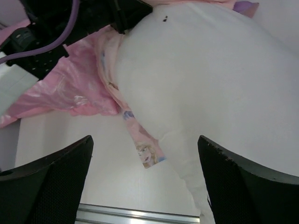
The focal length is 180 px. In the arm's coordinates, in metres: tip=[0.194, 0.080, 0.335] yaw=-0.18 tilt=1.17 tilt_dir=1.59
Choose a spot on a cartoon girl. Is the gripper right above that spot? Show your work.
Cartoon girl: at (147, 154)
Spot straight below the gripper: (185, 148)
Gap right in the picture ≈ -0.152 m
Gap up in the picture ≈ 0.000 m
Picture right, in the arm's axes = (cos(yaw), sin(yaw)) = (cos(-0.18), sin(-0.18)) = (0.984, -0.179)
Picture up, in the arm's axes = (-sin(yaw), cos(yaw)) = (0.179, 0.984)
Move = gap right × picture right + gap up × picture up = -0.152 × (0.984, -0.179) + 0.000 × (0.179, 0.984) = (-0.150, 0.027) m
Goal = tip + move = (0.194, 0.080) + (-0.150, 0.027) = (0.044, 0.107) m
Distance to move = √((-0.150)² + 0.027²) = 0.152 m
Lined up (within 0.02 m)? 0.152 ≥ 0.02, so no
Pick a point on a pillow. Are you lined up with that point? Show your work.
Pillow: at (210, 84)
Spot straight below the gripper: (185, 148)
Gap right in the picture ≈ 0.044 m
Gap up in the picture ≈ 0.090 m
Picture right, in the arm's axes = (cos(yaw), sin(yaw)) = (cos(-0.18), sin(-0.18)) = (0.984, -0.179)
Picture up, in the arm's axes = (-sin(yaw), cos(yaw)) = (0.179, 0.984)
Move = gap right × picture right + gap up × picture up = 0.044 × (0.984, -0.179) + 0.090 × (0.179, 0.984) = (0.059, 0.081) m
Goal = tip + move = (0.194, 0.080) + (0.059, 0.081) = (0.253, 0.161) m
Distance to move = √(0.059² + 0.081²) = 0.100 m
Lined up (within 0.02 m)? 0.100 ≥ 0.02, so no
